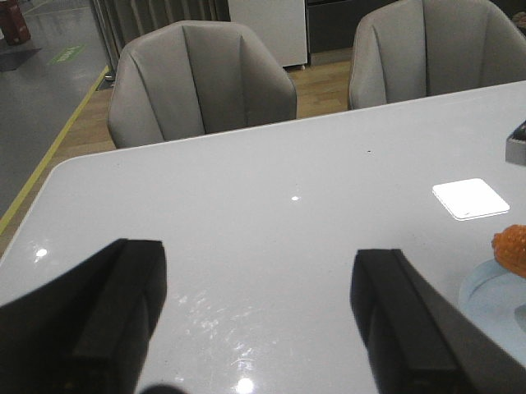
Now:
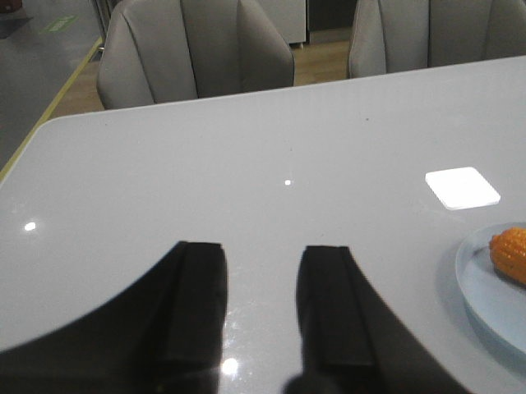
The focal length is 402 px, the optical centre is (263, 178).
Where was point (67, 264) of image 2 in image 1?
hidden
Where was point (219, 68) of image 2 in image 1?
[224, 101]
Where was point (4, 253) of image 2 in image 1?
hidden
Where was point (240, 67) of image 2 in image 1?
[244, 100]
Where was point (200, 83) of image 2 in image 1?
[207, 117]
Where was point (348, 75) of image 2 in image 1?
[348, 105]
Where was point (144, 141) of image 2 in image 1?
[155, 180]
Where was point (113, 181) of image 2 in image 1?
[126, 223]
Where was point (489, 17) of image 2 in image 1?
[484, 44]
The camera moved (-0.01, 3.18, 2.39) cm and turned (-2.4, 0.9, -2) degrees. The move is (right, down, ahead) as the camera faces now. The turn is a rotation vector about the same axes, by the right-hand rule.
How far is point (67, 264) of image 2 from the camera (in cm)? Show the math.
In image 1: hidden, so can't triangulate
Depth ≈ 49.2 cm
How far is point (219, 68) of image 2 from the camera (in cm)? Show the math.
In image 1: (224, 101)
Lens distortion: small
Corrected for the turn = (224, 101) rotated by (2.4, -0.9, 2) degrees = (220, 82)
Disparity in y = 82 - 68 = 14 px
Pixels from centre = 82 - 178 = -96 px
Depth = (focal length * move down - pixels from centre * move ahead) / disparity = (402 * 3.18 - (-96) * 2.39) / 14 = (1278.36 - (-229.44)) / 14 = 1507.8 / 14 = 107.7 cm
